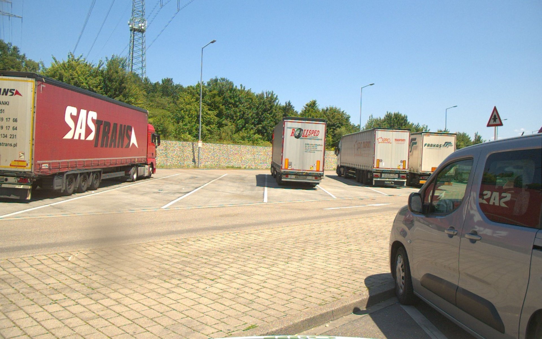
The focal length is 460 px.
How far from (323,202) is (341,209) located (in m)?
3.60

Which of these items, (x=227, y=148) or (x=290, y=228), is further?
(x=227, y=148)

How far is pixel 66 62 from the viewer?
143ft

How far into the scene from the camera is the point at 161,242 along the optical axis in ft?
25.2

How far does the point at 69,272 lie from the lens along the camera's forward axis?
5.69 metres

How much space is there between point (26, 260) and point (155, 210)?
8753 millimetres

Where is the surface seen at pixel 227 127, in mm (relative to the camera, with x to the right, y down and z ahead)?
(-5852, -4589, 55605)

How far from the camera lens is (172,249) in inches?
291

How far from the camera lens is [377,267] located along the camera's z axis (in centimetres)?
661

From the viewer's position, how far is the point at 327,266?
6484 mm

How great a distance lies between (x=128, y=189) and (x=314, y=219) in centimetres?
1160

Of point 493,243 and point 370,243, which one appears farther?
point 370,243

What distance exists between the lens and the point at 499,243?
3282mm

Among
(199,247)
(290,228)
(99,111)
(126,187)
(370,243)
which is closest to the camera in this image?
(199,247)

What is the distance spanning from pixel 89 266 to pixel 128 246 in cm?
136

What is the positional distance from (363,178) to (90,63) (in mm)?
28273

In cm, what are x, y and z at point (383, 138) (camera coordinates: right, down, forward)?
(761, -191, 3208)

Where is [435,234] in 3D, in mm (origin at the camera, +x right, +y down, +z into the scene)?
(1571, 637, 4486)

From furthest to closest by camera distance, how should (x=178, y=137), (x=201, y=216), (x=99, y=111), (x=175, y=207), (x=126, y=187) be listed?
(x=178, y=137) > (x=126, y=187) > (x=99, y=111) > (x=175, y=207) > (x=201, y=216)

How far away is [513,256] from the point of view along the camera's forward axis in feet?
10.2

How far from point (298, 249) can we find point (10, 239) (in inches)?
217

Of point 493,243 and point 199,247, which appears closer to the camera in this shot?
point 493,243

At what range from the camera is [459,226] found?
158 inches
